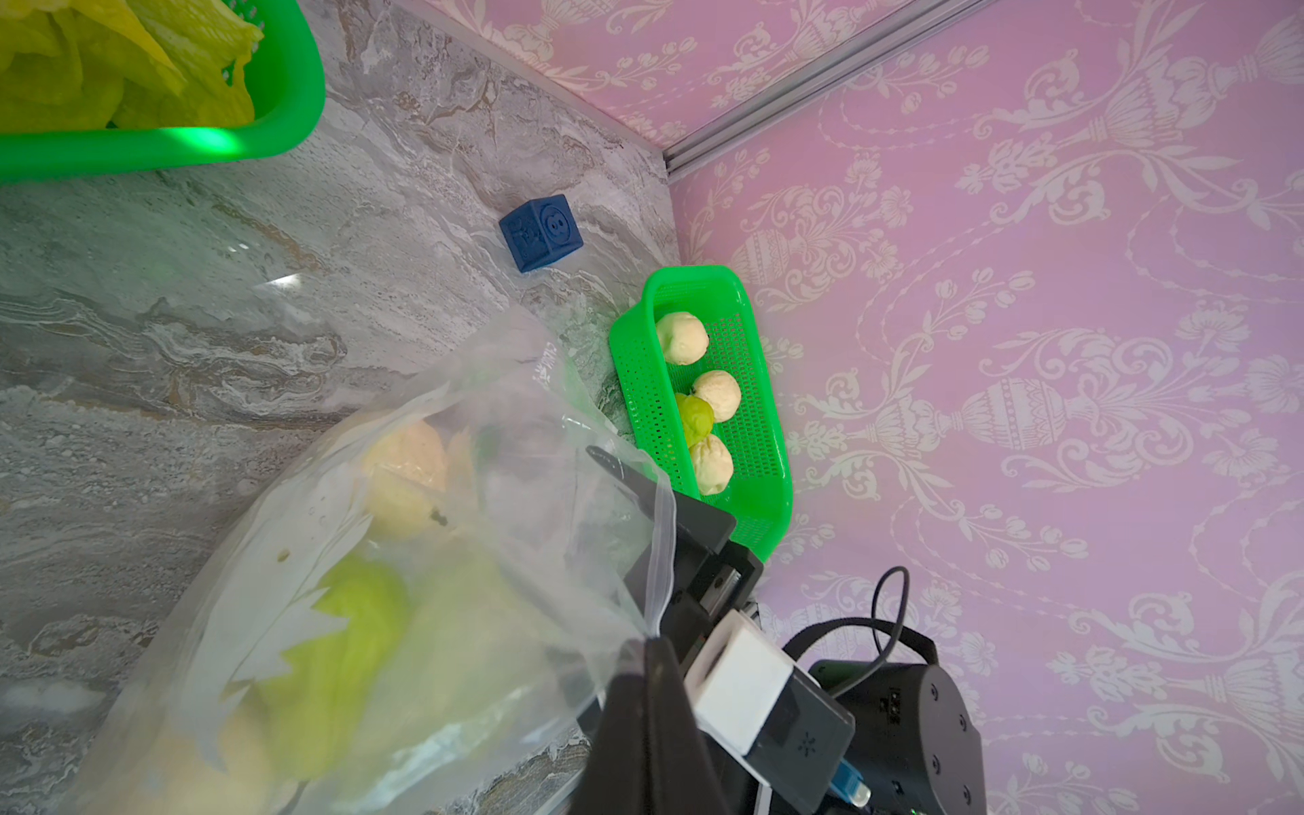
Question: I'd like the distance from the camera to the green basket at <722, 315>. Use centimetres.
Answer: about 70.5 centimeters

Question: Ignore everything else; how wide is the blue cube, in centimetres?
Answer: about 7.3 centimeters

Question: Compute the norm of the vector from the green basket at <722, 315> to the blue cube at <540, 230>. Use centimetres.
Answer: about 33.7 centimeters

